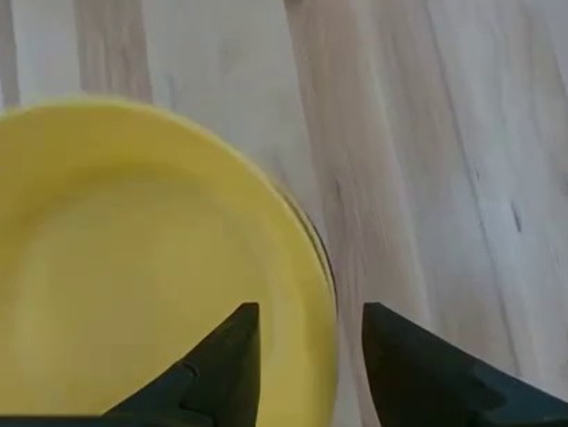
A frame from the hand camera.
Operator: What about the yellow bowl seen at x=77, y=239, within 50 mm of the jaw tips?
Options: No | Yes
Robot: No
